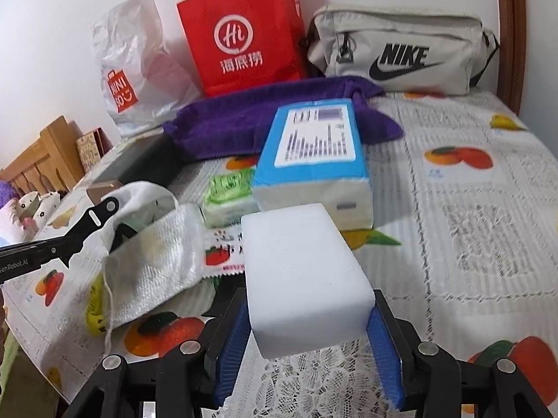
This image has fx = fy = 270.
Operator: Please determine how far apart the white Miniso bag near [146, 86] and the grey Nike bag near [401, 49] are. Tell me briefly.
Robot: The distance is about 51.3 cm.
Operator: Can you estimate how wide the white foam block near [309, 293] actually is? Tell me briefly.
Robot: About 4.9 cm across.
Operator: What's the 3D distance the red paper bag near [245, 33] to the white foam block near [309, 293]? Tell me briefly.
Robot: 53.2 cm
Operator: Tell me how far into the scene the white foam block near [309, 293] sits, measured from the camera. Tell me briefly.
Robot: The white foam block near [309, 293] sits about 10.4 cm away.
